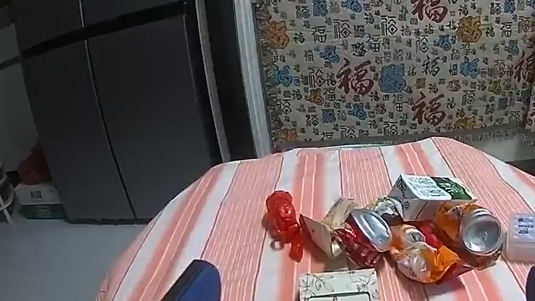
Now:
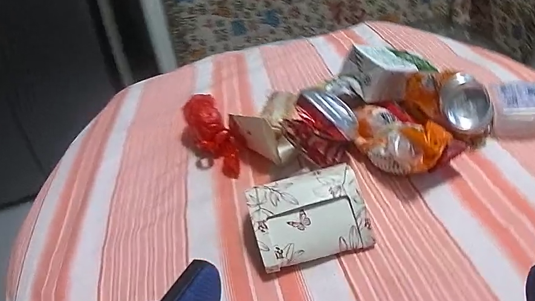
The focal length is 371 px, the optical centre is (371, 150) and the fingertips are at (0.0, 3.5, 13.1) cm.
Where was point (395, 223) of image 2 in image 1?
out of view
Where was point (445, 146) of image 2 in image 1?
[451, 266]
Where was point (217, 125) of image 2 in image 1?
[291, 219]
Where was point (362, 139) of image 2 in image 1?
[395, 250]
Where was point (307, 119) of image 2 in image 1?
[350, 234]
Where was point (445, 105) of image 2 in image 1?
[463, 232]
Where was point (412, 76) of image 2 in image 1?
[442, 205]
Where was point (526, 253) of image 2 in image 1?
out of view
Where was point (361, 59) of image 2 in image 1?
[405, 187]
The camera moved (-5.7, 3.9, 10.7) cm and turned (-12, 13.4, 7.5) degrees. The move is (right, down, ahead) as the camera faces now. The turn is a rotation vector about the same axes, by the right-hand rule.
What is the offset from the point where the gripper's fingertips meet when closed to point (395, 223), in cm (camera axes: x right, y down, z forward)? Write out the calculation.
Match in image 1: out of view, so can't triangulate
Estimated depth ~ 28.2 cm
Right of the camera = (x - centre x) * depth / focal length = (395 - 371) * 28.2 / 371 = 1.8 cm
Down from the camera = (y - centre y) * depth / focal length = (223 - 150) * 28.2 / 371 = 5.5 cm
From the fingertips = (right, down, depth) - fingertips = (1.8, 5.5, 28.2) - (0.0, 3.5, 13.1) = (1.8, 2.0, 15.1) cm
If I closed now, would that point be between the fingertips? no
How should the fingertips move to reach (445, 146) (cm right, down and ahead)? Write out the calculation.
Match in image 1: (451, 266)
Lens distortion: too large to triangulate
Estimated depth ~ 31.0 cm
Right of the camera = (x - centre x) * depth / focal length = (445 - 371) * 31.0 / 371 = 6.2 cm
Down from the camera = (y - centre y) * depth / focal length = (146 - 150) * 31.0 / 371 = -0.3 cm
From the fingertips = (right, down, depth) - fingertips = (6.2, -0.3, 31.0) - (0.0, 3.5, 13.1) = (6.2, -3.8, 17.9) cm
If I closed now, would that point be between the fingertips? no
